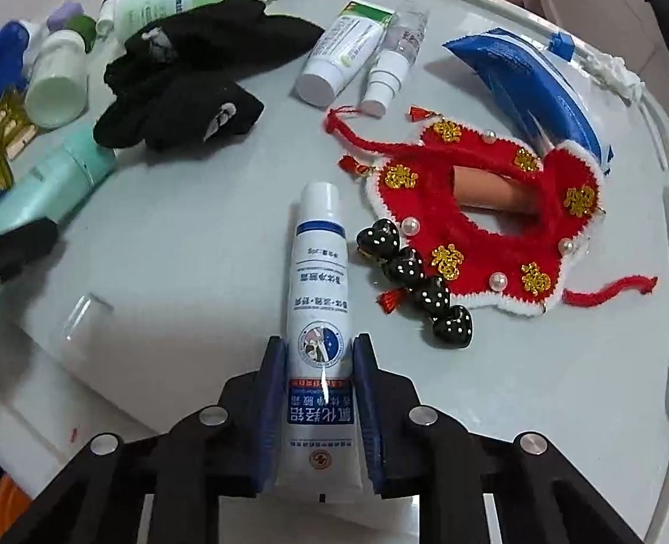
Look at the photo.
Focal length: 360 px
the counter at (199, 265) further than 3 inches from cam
Yes
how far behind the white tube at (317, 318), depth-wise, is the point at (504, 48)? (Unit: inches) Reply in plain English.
The gap is 1.6 inches.
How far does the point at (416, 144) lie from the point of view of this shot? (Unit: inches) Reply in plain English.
Around 6.7 inches.
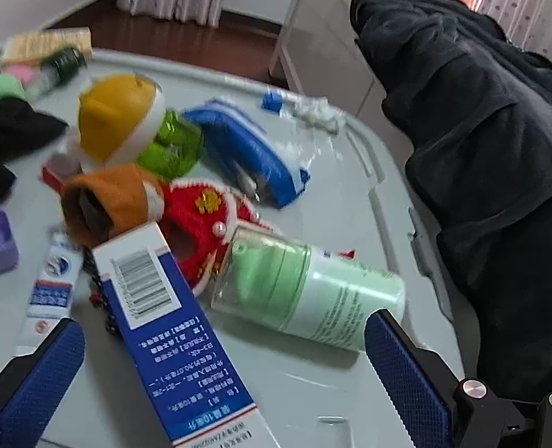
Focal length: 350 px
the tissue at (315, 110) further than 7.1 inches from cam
Yes
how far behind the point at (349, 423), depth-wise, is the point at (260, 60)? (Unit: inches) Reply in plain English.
The gap is 52.8 inches.
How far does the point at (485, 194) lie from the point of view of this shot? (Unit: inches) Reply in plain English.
Around 11.2 inches.
